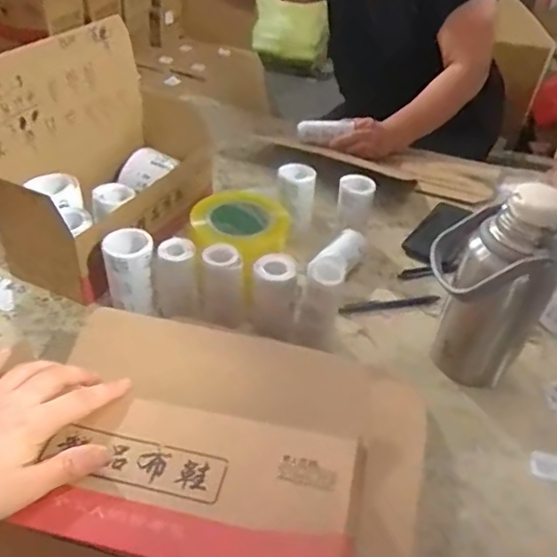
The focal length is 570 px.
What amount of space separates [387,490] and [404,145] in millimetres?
834

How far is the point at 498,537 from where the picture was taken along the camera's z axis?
0.530 m

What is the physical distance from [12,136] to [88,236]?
15.2cm

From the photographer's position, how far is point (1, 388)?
0.392 metres

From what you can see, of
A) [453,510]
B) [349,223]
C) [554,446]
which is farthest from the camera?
[349,223]

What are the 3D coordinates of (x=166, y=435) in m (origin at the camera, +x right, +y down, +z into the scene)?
(-0.079, 0.110, 0.399)

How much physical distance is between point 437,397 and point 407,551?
0.656ft

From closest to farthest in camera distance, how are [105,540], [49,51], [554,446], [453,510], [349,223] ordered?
[105,540] → [453,510] → [554,446] → [49,51] → [349,223]

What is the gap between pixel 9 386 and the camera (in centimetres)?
39.3

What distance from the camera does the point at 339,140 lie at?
110.1 centimetres

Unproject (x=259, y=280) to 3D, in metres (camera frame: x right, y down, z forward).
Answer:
(-0.022, 0.003, 0.659)

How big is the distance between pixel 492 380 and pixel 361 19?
1052 millimetres

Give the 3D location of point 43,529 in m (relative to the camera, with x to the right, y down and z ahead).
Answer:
(-0.145, 0.155, 0.348)

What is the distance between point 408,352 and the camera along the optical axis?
0.695 metres

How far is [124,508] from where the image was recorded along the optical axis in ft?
1.173

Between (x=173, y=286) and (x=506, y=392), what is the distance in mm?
414

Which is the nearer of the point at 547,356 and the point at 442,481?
the point at 442,481

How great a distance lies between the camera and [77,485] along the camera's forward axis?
36.5cm

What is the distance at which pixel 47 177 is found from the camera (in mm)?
739

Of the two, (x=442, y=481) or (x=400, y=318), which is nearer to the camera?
(x=442, y=481)

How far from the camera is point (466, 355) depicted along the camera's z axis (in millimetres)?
661

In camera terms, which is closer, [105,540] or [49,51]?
[105,540]

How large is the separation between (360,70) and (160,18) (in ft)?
1.864
